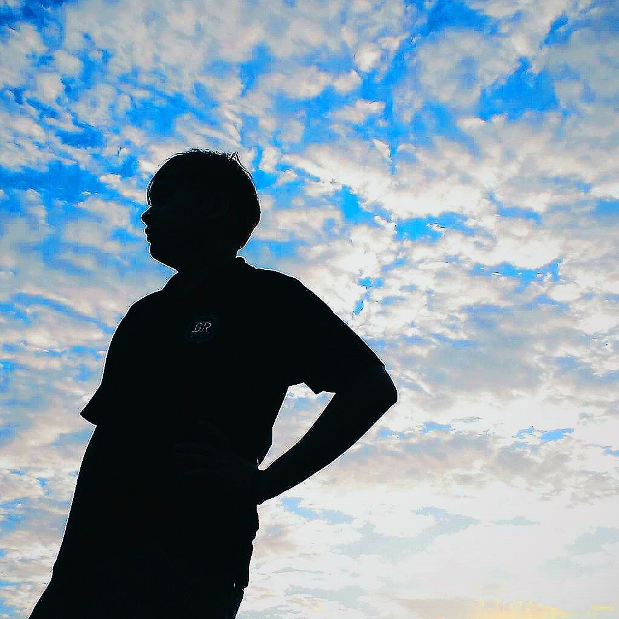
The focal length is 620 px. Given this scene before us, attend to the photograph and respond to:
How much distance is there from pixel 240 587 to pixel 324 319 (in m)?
1.05

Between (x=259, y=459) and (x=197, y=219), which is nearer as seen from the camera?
(x=259, y=459)

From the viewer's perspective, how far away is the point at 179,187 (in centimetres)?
311

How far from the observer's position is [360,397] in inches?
90.0

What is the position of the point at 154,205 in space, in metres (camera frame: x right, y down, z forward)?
(-0.79, -0.53, 3.15)

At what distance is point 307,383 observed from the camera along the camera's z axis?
98.0 inches

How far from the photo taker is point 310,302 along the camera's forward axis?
8.35 ft

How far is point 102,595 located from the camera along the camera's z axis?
2.02 m

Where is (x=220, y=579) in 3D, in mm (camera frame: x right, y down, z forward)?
(-306, 924, 2084)

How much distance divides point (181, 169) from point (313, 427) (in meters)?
1.60

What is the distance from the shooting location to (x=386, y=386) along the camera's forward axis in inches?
92.7

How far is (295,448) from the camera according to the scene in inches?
88.6

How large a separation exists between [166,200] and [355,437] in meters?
1.58

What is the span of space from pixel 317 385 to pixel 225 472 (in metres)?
0.51

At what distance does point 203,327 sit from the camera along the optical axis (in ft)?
8.28

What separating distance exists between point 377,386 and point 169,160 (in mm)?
1708

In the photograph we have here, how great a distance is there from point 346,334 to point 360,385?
236 millimetres

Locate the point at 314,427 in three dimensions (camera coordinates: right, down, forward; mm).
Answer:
(19, 434, 2266)

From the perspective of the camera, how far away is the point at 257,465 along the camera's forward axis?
2.36 meters
